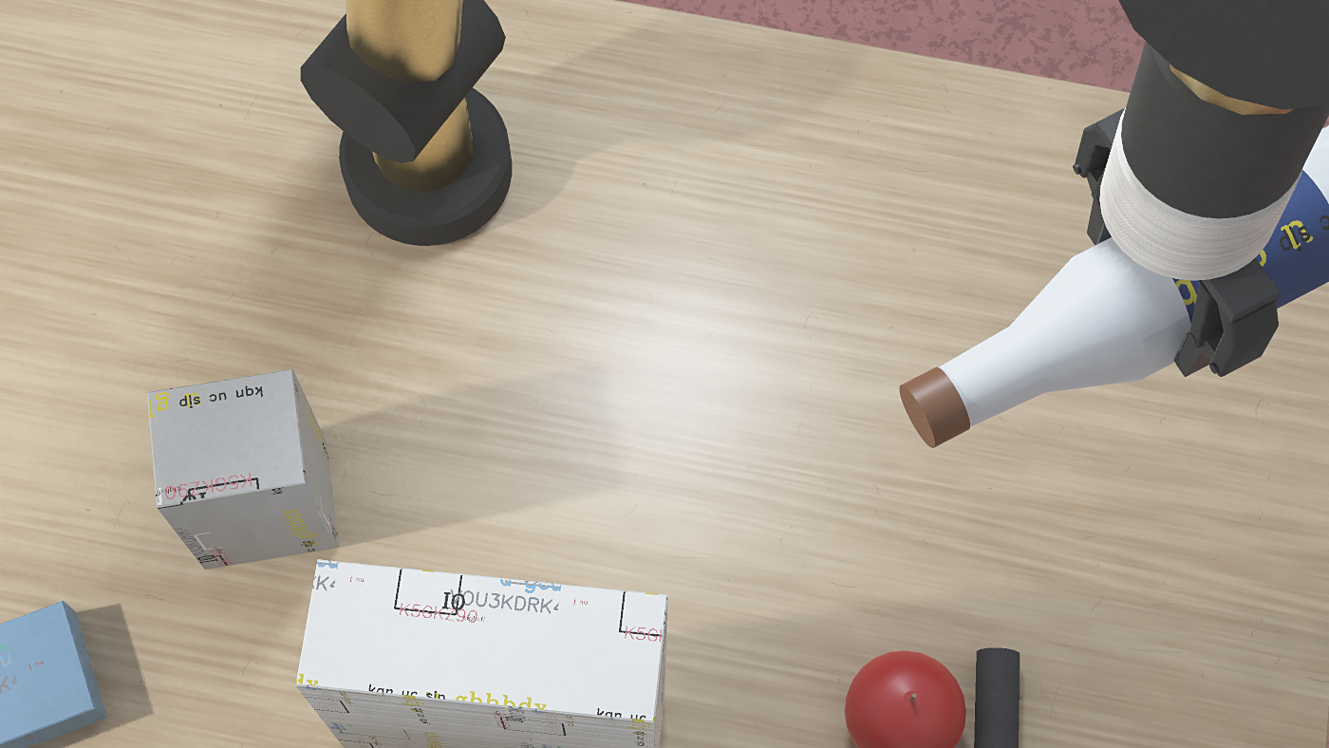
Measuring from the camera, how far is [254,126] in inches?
49.40

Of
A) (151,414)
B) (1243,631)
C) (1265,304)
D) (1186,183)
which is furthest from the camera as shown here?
(1243,631)

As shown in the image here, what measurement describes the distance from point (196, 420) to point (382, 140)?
0.191 m

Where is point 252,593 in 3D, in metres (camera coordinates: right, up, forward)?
(-0.241, -0.129, 1.141)

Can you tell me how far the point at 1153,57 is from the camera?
2.115ft

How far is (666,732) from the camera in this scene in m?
1.113

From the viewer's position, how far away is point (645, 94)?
1266mm

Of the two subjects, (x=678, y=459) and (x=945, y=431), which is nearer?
(x=945, y=431)

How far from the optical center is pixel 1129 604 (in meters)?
1.143

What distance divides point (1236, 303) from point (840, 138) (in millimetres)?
540

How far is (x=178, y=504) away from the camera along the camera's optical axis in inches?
40.77

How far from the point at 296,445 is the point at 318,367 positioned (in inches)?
6.06

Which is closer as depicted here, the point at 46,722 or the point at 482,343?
the point at 46,722

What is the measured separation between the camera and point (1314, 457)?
1177mm

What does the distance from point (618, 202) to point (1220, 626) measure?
448 mm

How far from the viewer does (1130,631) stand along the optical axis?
3.730 ft

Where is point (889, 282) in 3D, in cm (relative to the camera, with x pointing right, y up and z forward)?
(14.0, 5.7, 121.8)
